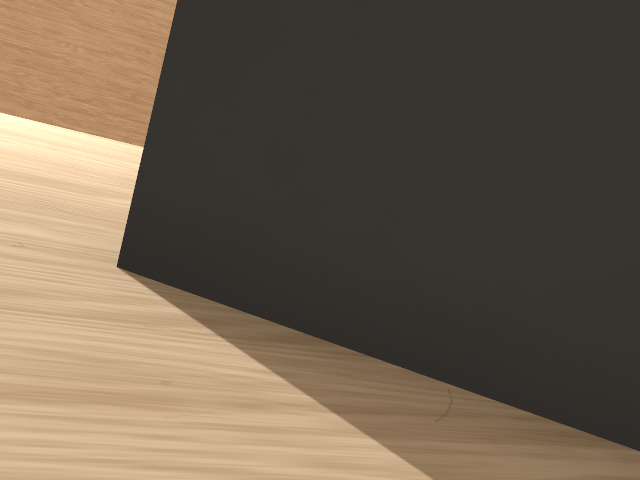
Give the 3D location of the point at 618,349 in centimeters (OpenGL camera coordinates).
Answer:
(9.2, -3.4, -19.0)

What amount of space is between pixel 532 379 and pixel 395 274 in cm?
5.5

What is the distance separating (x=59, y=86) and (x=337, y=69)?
2.804 meters

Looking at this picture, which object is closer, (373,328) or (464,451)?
(464,451)

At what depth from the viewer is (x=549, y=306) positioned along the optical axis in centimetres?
19.3

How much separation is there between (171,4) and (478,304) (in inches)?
112.41

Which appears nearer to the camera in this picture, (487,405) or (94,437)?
(94,437)

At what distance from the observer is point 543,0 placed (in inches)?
7.18

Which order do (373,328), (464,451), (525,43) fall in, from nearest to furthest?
1. (464,451)
2. (525,43)
3. (373,328)

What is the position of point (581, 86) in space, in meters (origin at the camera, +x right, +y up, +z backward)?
(0.078, 0.046, -0.183)

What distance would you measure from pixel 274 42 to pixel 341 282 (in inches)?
3.22

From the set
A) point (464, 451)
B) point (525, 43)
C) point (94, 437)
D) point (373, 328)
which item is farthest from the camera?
point (373, 328)

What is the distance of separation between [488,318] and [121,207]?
20.3 cm

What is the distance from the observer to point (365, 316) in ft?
0.676

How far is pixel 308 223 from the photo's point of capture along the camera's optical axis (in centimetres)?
20.6

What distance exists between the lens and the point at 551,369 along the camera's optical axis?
19.5 cm

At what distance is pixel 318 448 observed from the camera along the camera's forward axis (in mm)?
140

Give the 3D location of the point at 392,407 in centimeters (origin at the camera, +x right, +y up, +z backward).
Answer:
(2.0, -4.7, -17.2)

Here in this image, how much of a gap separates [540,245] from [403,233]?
42mm

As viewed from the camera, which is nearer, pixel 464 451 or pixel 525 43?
pixel 464 451

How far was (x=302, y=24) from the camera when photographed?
0.198 m

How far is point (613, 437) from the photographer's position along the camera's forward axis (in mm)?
194

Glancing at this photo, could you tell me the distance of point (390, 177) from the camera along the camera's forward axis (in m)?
0.199
